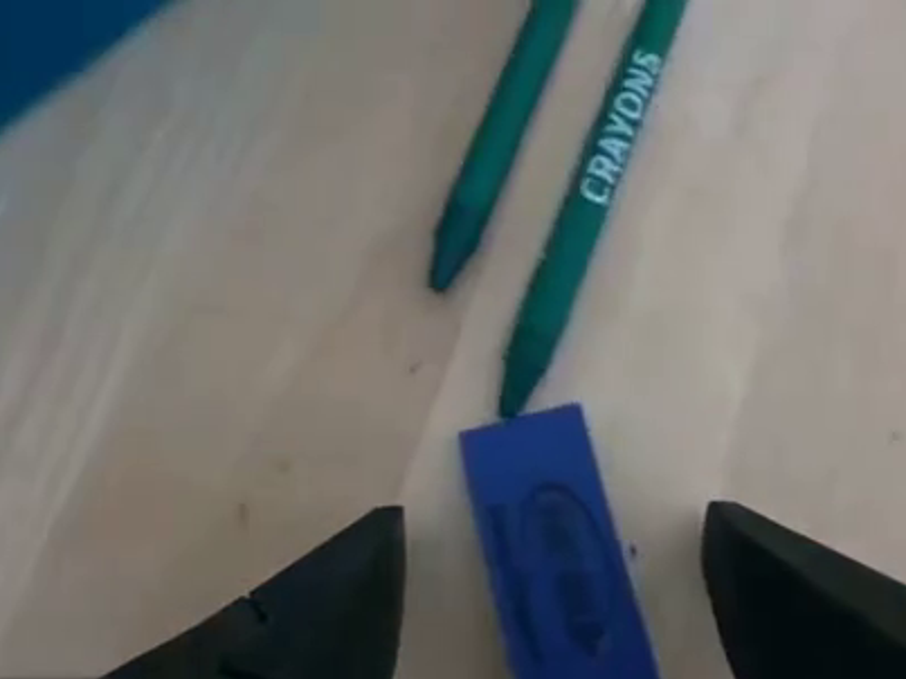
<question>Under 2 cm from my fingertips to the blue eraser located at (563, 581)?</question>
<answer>Yep.</answer>
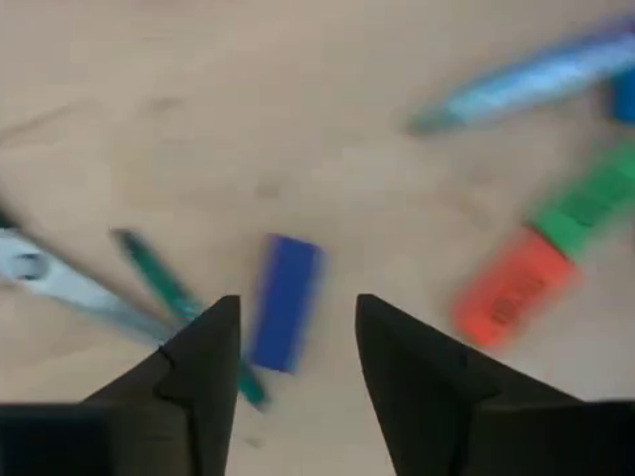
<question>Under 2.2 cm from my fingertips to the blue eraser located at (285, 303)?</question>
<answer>Nope.</answer>
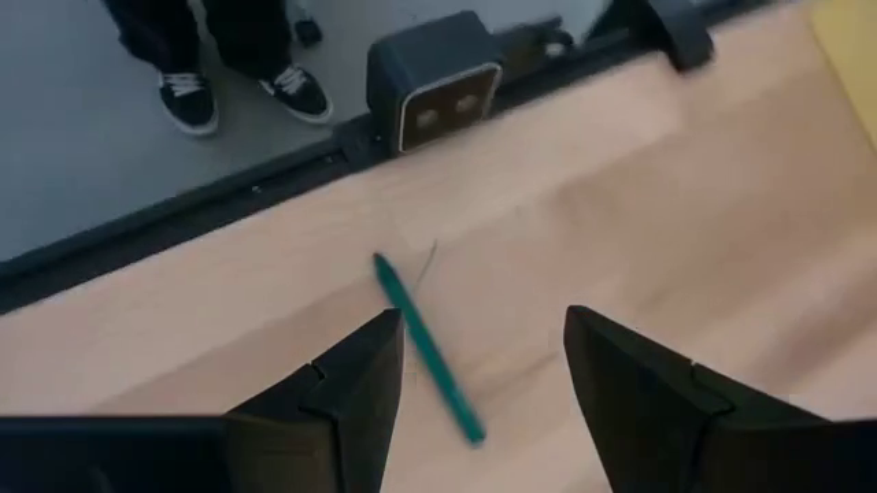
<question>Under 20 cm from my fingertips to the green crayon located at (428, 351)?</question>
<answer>Yep.</answer>
